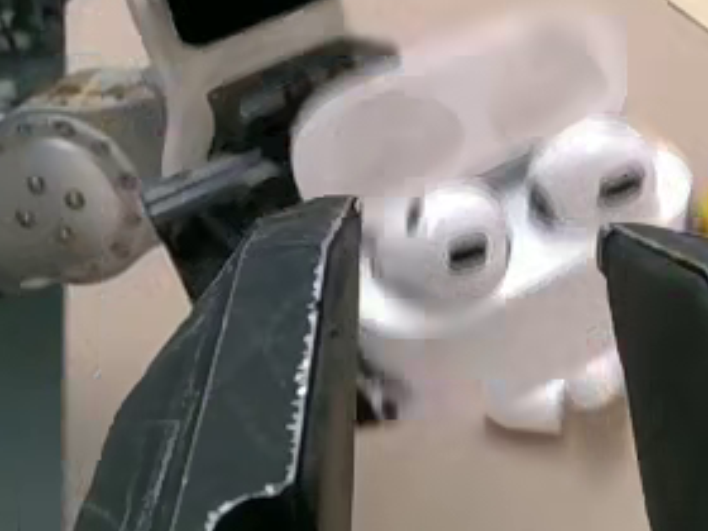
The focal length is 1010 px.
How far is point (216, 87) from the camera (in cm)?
21.2
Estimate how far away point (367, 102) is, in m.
0.177
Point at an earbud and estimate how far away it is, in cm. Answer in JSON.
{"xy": [438, 241], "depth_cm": 15.0}
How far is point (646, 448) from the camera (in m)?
0.088
